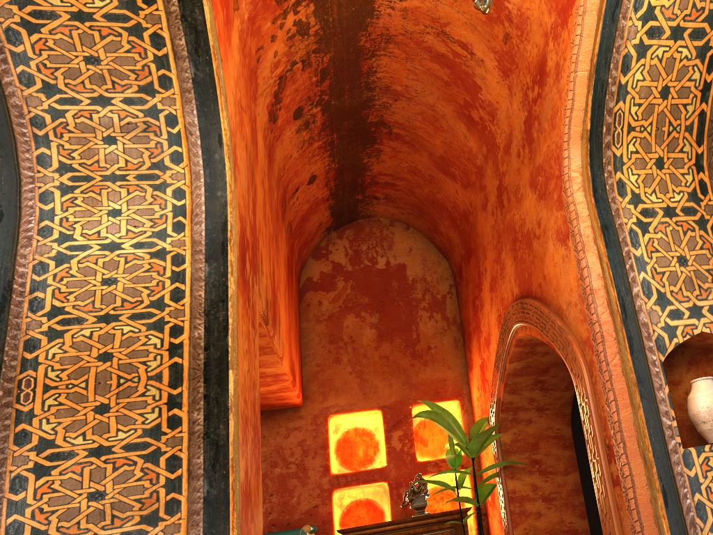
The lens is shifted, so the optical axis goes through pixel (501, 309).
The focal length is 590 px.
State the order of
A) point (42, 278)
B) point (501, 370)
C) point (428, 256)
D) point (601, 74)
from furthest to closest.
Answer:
point (428, 256), point (501, 370), point (601, 74), point (42, 278)

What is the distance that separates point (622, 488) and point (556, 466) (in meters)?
2.93

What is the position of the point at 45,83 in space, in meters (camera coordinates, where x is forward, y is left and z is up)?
(2.94, 2.27, 1.12)

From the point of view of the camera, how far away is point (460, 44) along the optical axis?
506 cm

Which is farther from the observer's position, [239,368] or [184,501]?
[239,368]

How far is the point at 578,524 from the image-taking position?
243 inches

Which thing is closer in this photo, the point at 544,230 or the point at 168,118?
the point at 168,118

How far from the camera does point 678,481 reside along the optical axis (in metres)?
3.27

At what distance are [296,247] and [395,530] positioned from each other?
346cm

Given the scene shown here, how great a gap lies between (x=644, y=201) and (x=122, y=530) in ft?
10.9

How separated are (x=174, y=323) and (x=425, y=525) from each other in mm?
4263

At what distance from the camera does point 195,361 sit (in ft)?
9.63

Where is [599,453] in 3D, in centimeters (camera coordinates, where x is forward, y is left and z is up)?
(372, -65, -90)

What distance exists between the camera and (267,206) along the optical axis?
4.77 metres

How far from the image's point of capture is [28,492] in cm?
260

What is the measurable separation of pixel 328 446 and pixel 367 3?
4.80 meters

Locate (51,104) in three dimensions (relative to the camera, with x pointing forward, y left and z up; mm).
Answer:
(2982, 2272, 1035)

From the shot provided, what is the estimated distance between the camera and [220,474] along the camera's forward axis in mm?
2792

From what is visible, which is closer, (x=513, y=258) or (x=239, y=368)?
(x=239, y=368)

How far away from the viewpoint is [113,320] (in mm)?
2916

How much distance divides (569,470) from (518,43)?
4226mm

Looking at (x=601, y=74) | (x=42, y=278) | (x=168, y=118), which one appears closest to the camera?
(x=42, y=278)

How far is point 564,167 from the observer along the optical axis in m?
3.82
